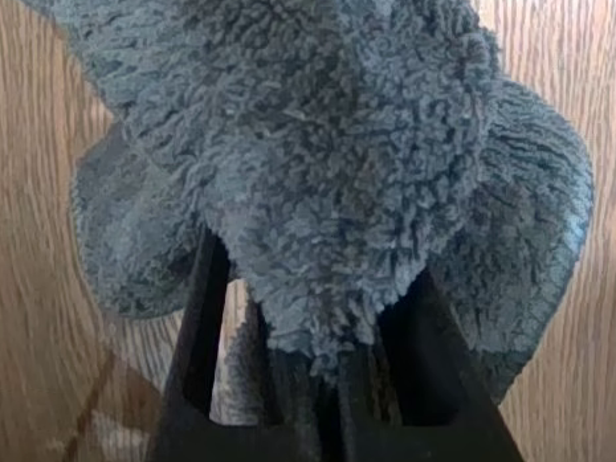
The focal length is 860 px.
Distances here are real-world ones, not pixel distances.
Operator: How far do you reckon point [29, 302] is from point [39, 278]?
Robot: 18 mm.
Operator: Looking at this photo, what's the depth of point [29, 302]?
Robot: 493 mm.
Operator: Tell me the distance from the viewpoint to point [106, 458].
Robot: 541 mm.
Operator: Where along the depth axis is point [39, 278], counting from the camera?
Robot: 487 mm.
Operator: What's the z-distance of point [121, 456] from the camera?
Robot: 541 mm.
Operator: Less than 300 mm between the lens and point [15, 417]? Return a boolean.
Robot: False
